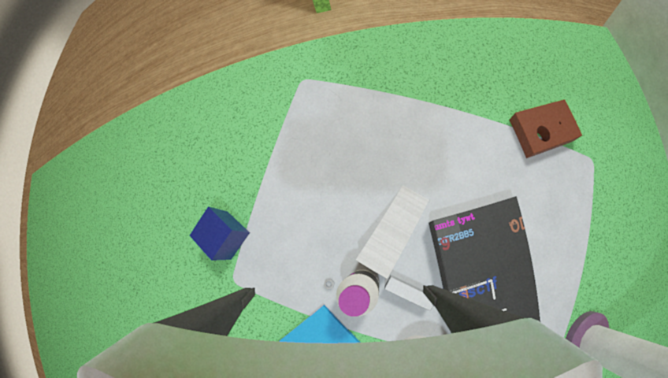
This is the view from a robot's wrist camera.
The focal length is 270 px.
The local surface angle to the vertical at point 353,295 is 90°.
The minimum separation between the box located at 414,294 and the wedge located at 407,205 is 5 millimeters.
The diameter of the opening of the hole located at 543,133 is 25 millimeters.
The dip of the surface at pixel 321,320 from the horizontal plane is 0°.
